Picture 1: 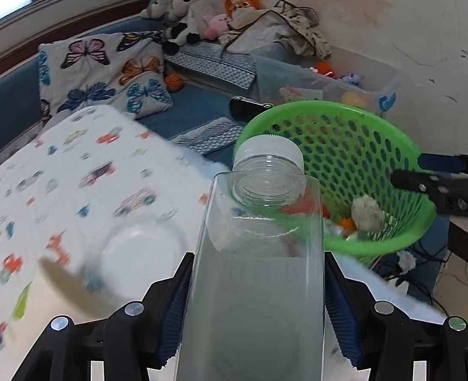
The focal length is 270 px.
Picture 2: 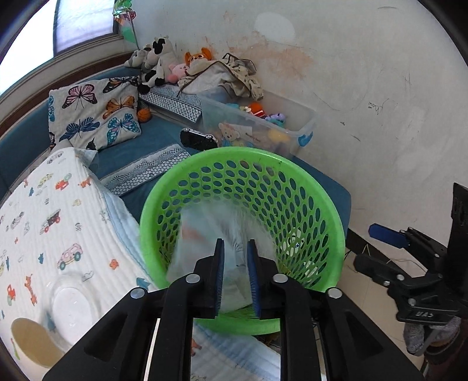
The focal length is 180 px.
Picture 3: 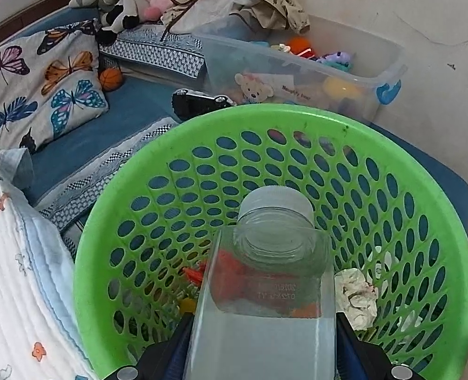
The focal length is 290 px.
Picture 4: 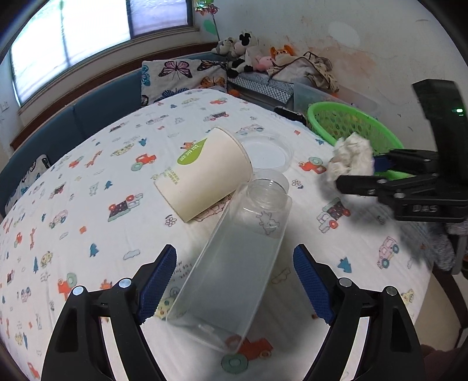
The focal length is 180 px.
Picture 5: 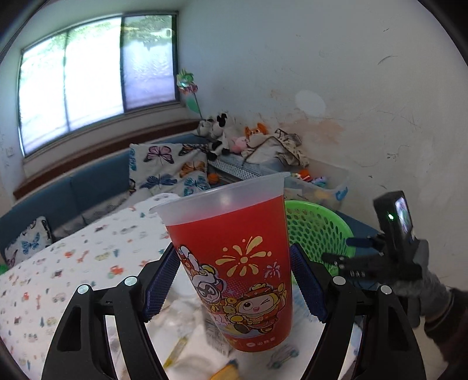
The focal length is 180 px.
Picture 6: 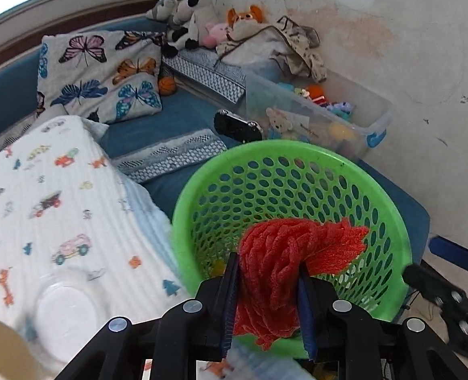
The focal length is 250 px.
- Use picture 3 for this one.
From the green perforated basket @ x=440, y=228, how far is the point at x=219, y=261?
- roughly 17.5 cm
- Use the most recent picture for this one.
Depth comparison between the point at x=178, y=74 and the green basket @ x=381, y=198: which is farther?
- The point at x=178, y=74.
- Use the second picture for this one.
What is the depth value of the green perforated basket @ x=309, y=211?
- I'd say 28.5 cm.
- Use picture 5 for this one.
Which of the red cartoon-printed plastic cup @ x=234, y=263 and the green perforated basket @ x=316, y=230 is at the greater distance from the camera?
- The green perforated basket lies farther out.
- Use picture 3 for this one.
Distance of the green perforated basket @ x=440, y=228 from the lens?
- It's about 17.8 cm away.
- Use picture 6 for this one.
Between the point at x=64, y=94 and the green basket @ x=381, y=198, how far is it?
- Around 110.2 cm.
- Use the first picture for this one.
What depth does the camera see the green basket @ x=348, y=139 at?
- It's roughly 41.3 cm from the lens.
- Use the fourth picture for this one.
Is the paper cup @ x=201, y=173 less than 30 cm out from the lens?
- Yes.
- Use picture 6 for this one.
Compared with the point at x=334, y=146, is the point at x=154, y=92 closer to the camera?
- No.
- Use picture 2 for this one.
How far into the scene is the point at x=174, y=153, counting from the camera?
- Close to 74.5 cm.
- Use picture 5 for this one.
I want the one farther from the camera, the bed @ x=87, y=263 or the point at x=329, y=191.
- I'd go with the point at x=329, y=191.
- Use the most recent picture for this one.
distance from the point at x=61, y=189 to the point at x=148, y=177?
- They're about 44.3 cm apart.
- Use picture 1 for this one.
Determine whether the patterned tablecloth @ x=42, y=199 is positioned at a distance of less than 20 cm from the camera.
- No.
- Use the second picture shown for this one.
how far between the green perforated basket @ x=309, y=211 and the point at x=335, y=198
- Approximately 52.0 cm.
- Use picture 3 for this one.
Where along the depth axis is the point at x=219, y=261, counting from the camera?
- Somewhere near 11.3 cm.
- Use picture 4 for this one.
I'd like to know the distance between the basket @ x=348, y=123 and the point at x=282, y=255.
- I get 44.8 cm.
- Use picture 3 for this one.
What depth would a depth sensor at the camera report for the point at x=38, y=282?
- Estimated at 16.3 cm.
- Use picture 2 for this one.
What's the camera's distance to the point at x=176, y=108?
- That's 81.5 cm.
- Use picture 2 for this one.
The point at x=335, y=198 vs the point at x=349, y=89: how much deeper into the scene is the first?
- That's about 19.5 cm.
